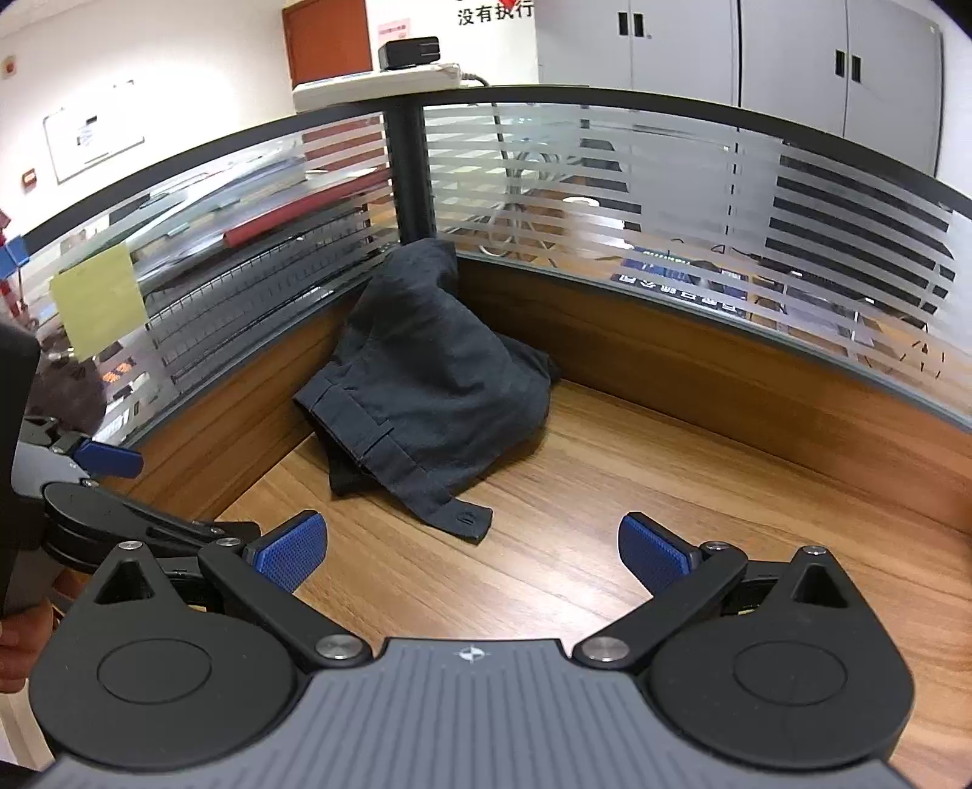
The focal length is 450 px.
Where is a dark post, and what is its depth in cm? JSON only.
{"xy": [403, 116], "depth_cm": 47.1}
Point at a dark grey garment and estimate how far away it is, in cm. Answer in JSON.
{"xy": [423, 396], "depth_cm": 46.0}
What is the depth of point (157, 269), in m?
0.315
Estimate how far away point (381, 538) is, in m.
0.426
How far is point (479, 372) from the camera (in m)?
0.462
